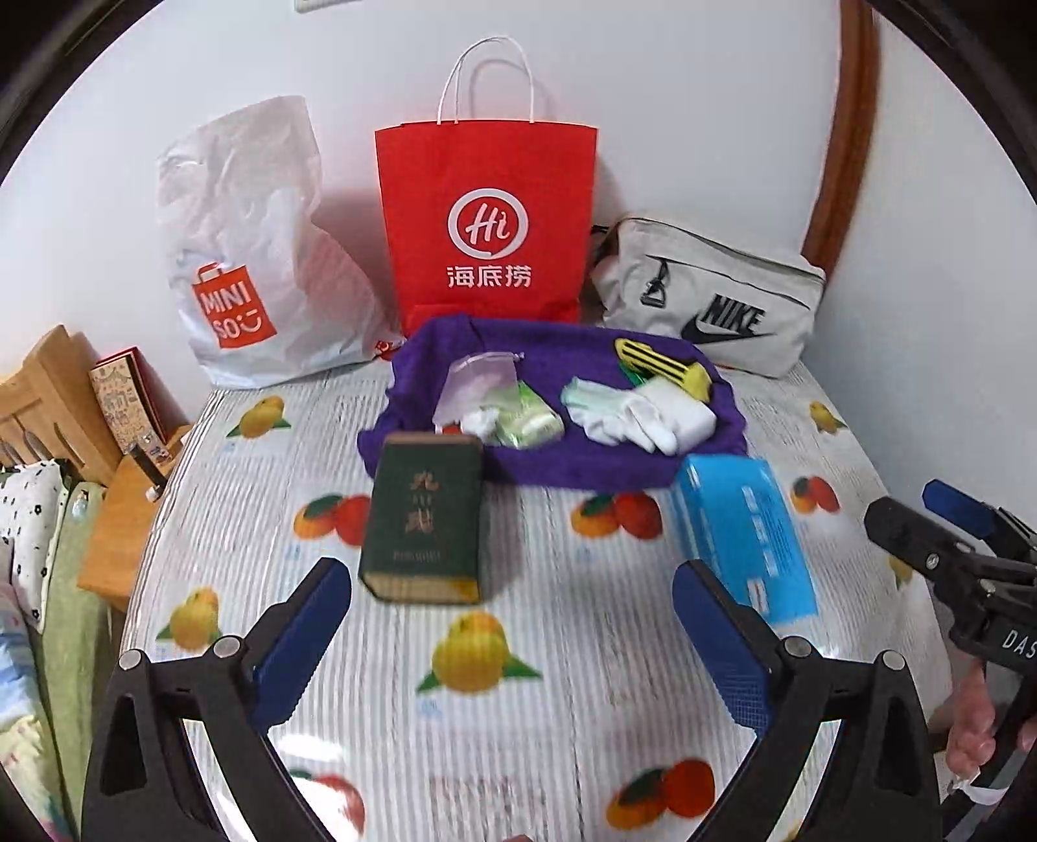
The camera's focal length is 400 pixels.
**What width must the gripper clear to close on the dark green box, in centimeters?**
7.7 centimetres.

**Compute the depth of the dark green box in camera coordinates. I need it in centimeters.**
25.6 centimetres.

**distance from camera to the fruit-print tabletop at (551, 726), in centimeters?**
22.1 centimetres.

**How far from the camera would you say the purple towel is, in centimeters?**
33.1 centimetres.

